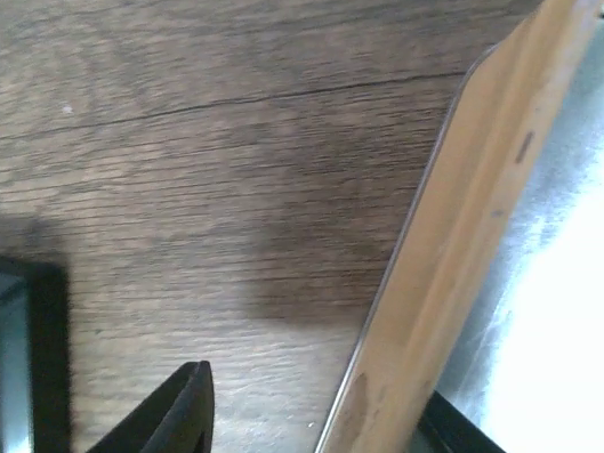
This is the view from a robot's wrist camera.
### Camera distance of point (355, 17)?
9.7 cm

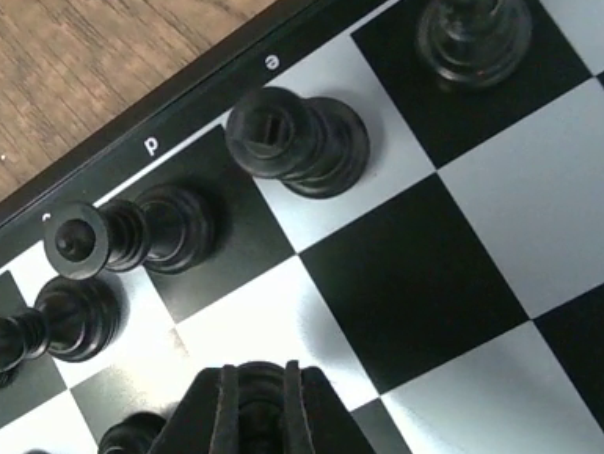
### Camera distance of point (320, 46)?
12.1 cm

